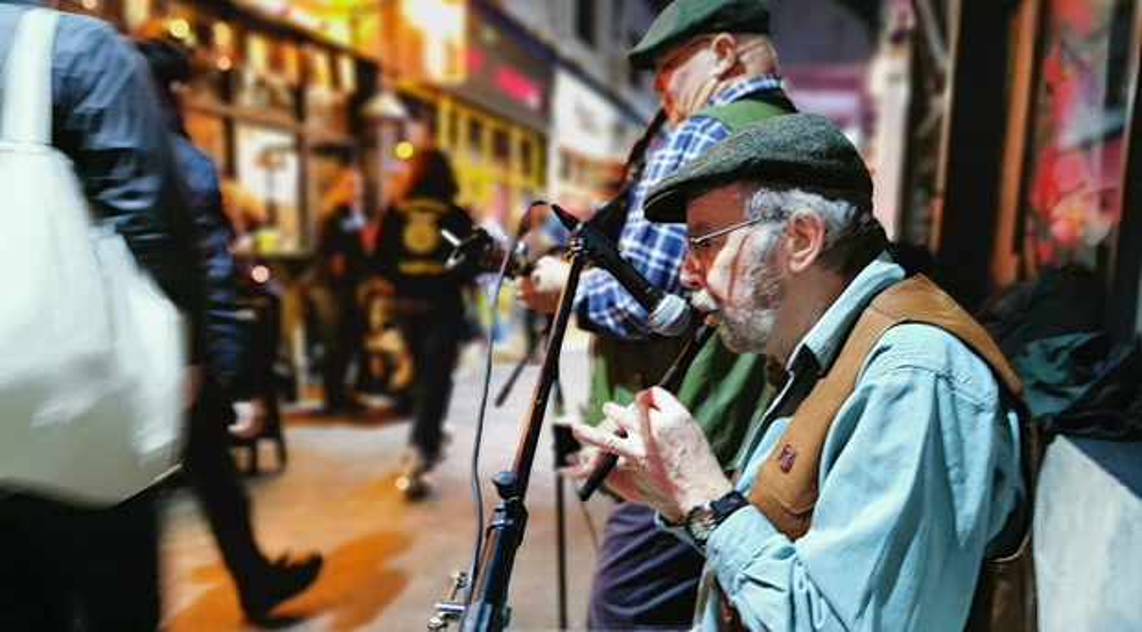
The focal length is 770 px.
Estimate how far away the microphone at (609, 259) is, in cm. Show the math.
Edge pixels: (550, 208), (691, 323)
Real span across the view: about 29.6 cm
Apparent span = sqrt((691 - 550)^2 + (323 - 208)^2) = 182 px
Depth = focal length * real span / apparent span = 770 * 29.6 / 182 = 125.2 cm
